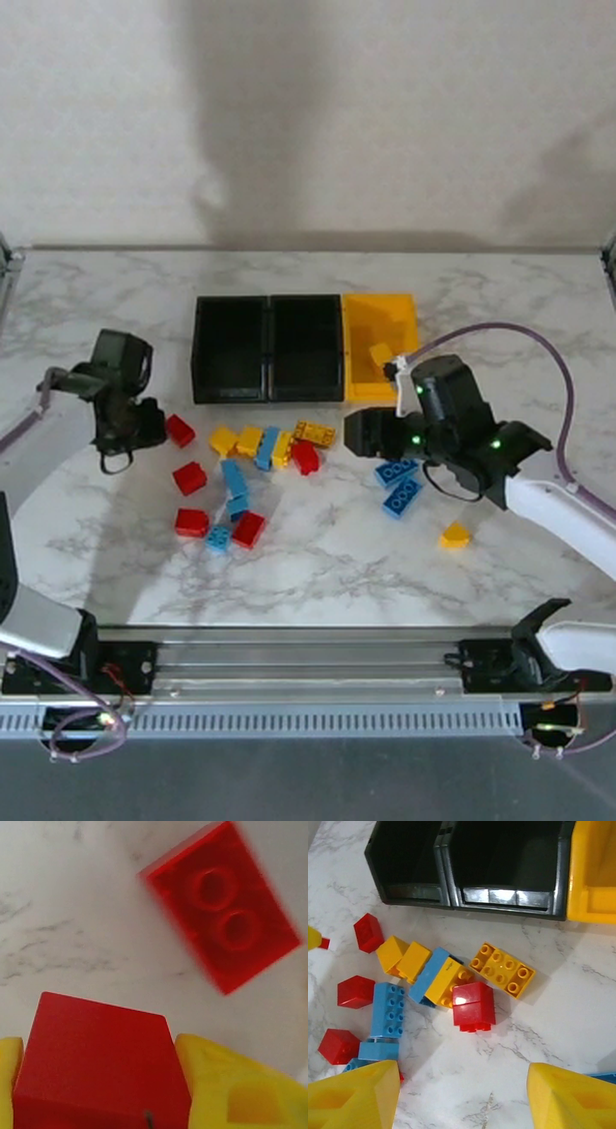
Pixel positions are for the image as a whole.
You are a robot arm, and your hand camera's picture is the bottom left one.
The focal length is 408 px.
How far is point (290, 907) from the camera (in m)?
0.154
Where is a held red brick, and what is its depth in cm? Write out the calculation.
Position in the image: (99, 1091)
Edges: (16, 1083), (190, 1101)
Size in the image = √((190 − 16)² + (1101 − 1083)²) = 175 px
Physical size ≈ 2.9 cm
Depth = focal length × physical size ÷ size in the image = 408 × 2.9 ÷ 175 = 6.8 cm
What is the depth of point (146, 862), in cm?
14.6
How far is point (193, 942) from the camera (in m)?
0.129
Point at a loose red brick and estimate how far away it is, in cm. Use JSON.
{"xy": [221, 903], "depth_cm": 12.7}
